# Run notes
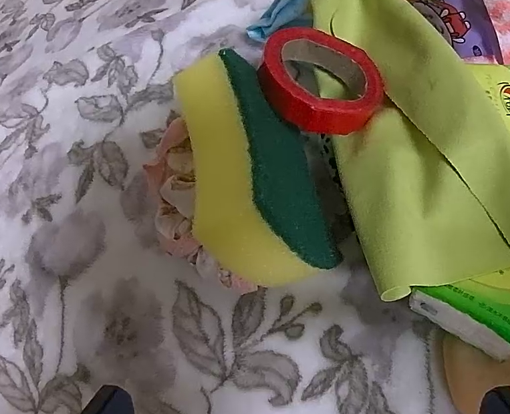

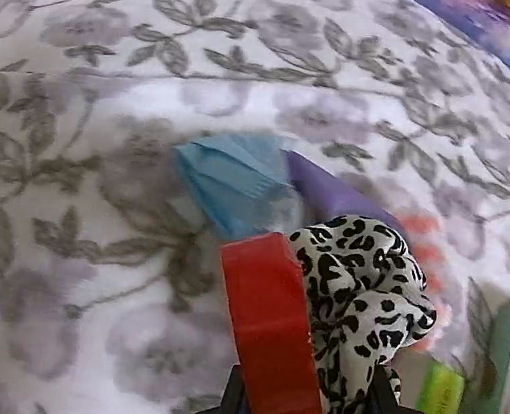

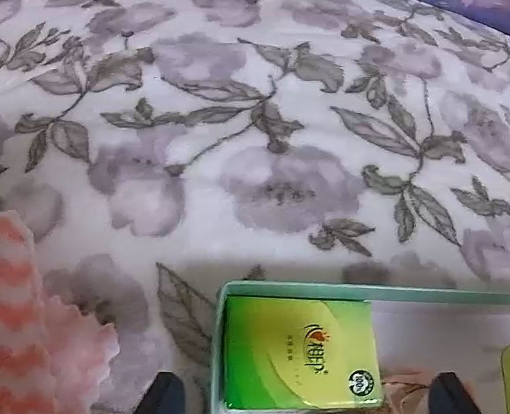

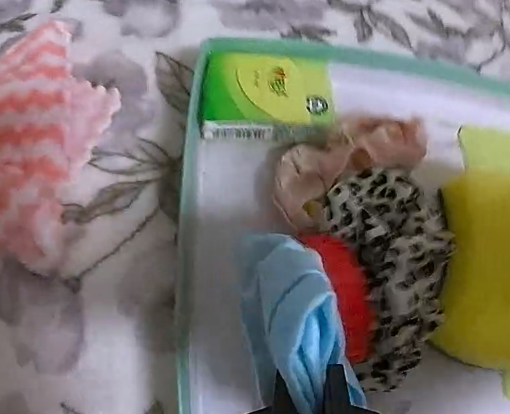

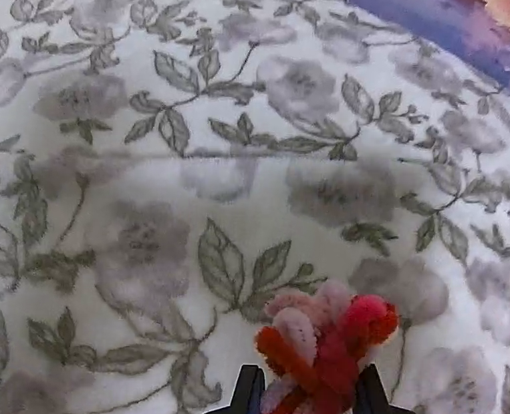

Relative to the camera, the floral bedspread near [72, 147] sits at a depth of 26 centimeters.
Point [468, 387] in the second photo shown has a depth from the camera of 24 centimeters.
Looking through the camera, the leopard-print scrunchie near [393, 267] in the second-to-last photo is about 15 centimeters away.
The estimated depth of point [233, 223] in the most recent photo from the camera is 25 centimeters.
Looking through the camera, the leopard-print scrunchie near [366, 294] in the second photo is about 11 centimeters away.
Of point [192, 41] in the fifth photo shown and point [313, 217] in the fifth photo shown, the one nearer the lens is point [313, 217] in the fifth photo shown.
